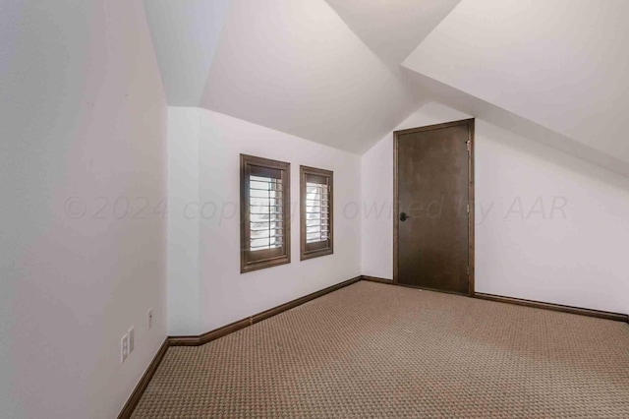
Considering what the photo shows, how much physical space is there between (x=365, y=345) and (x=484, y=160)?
2.43 meters

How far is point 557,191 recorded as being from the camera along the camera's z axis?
9.57 ft

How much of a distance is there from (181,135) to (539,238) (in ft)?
11.5

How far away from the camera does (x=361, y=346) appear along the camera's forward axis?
7.07ft

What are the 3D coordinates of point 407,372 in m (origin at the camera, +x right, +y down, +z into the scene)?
(0.58, 1.01, 1.82)

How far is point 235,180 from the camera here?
7.81 feet

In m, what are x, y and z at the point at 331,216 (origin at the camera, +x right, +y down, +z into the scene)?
(0.21, 0.09, 3.55)

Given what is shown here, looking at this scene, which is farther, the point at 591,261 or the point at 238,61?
the point at 591,261

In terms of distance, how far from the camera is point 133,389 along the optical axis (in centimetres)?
154

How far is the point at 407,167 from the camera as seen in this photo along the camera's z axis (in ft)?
12.3

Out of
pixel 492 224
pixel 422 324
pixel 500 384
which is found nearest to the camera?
pixel 500 384

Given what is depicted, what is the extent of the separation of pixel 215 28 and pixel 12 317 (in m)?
1.60

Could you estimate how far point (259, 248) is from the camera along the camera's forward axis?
261 cm

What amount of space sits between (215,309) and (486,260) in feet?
9.42

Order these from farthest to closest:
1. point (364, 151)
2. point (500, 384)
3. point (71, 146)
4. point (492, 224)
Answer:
1. point (364, 151)
2. point (492, 224)
3. point (500, 384)
4. point (71, 146)

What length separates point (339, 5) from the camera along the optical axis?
6.34ft

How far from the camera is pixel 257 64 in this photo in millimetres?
2020

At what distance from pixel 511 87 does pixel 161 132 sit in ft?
8.59

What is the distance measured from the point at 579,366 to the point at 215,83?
3019 mm

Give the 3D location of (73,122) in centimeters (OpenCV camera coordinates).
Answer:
(-85, -31, 104)

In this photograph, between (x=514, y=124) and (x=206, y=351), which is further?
(x=514, y=124)

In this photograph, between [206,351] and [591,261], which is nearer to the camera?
[206,351]

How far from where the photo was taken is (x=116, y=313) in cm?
138
